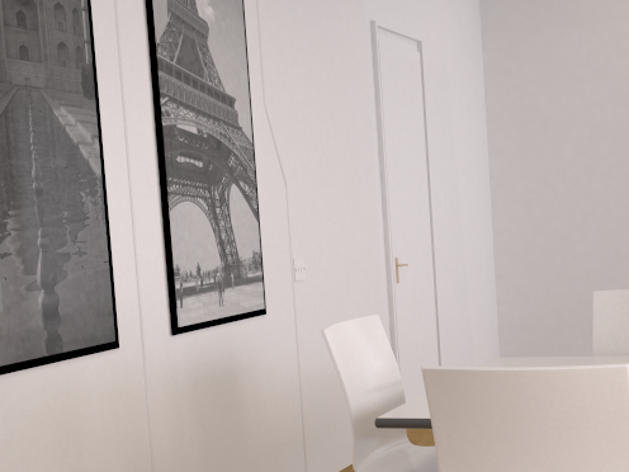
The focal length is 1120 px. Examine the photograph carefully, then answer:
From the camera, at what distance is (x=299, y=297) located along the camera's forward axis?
5362 mm

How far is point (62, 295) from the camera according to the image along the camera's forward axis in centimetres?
370

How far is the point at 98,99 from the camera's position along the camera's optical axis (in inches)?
156

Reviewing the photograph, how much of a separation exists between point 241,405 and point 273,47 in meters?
1.66

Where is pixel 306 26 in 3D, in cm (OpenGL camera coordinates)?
(-4, 103, -561)

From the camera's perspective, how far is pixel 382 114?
687cm

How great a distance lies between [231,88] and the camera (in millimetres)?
4826

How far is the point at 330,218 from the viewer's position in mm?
5741

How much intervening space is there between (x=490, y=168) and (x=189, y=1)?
4.93 meters

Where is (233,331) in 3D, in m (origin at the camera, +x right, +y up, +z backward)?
(-0.34, -0.41, -4.76)

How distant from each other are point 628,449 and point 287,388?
9.38 ft

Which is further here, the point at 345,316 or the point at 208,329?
the point at 345,316

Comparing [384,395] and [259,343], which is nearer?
[384,395]

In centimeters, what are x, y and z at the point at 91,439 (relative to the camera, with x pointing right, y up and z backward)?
(-76, -69, -381)

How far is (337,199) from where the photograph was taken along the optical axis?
5844 millimetres

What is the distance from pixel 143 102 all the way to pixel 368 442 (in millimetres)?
1534

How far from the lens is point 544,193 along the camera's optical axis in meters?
8.90

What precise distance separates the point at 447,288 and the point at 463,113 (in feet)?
4.69

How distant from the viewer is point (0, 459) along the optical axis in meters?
3.40

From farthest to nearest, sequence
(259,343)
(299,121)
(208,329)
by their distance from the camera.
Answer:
1. (299,121)
2. (259,343)
3. (208,329)

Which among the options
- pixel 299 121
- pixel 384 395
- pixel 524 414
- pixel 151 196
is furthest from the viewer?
pixel 299 121

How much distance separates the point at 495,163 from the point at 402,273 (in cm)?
234

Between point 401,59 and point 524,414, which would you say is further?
point 401,59
